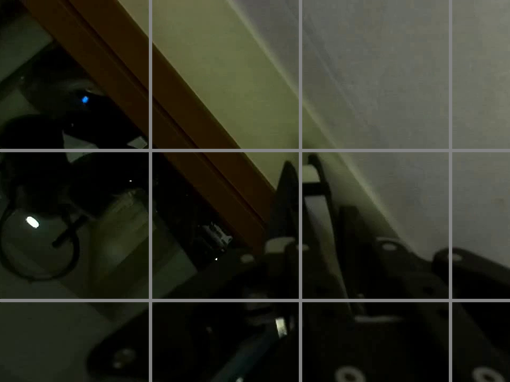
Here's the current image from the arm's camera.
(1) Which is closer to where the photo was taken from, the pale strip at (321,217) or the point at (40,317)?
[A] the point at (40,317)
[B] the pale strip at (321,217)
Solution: B
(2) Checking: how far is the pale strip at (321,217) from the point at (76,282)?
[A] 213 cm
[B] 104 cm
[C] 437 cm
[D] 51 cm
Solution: C
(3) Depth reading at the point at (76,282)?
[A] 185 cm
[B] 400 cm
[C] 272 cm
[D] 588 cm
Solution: B
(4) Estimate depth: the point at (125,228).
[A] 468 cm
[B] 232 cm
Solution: A
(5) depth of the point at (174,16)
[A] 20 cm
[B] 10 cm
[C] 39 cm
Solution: A
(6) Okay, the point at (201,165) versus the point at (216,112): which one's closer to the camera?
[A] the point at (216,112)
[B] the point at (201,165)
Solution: A
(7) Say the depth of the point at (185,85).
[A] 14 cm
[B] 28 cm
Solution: B
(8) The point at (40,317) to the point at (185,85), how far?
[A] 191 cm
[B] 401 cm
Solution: B
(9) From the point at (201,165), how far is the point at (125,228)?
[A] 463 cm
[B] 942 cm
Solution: A
